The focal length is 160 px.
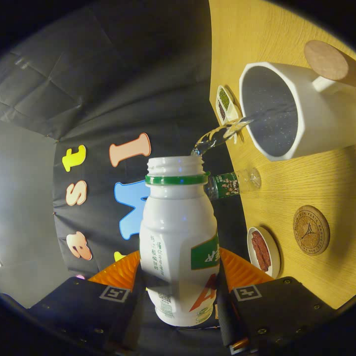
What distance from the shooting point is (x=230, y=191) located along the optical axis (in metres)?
0.39

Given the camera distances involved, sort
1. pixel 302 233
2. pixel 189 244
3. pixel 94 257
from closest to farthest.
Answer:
pixel 189 244, pixel 302 233, pixel 94 257

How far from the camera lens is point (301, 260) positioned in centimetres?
19.6

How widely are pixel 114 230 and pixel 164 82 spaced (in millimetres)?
1085

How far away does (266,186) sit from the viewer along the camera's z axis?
0.36 m

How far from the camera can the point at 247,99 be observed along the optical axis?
11.9 cm

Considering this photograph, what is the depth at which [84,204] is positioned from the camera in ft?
3.24

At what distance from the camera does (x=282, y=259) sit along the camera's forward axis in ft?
0.91

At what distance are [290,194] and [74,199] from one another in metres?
1.25

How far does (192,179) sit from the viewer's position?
0.286ft

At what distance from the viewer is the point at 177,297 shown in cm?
7.9

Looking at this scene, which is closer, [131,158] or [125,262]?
[125,262]

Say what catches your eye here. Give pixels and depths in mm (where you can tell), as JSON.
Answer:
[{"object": "small clear bottle", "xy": [234, 184]}, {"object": "small dish", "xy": [270, 248], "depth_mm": 292}, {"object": "cup", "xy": [299, 111], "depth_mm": 54}, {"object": "clear stream", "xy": [220, 133]}, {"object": "coaster", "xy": [311, 229], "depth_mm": 177}]

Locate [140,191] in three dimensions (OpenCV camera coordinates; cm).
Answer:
(-21.5, 8.5, 91.1)

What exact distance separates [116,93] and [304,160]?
1.05 metres

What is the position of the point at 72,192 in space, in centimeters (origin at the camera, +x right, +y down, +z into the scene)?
(-80.5, 11.7, 104.3)

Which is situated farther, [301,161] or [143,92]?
[143,92]

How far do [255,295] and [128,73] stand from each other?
1.02m
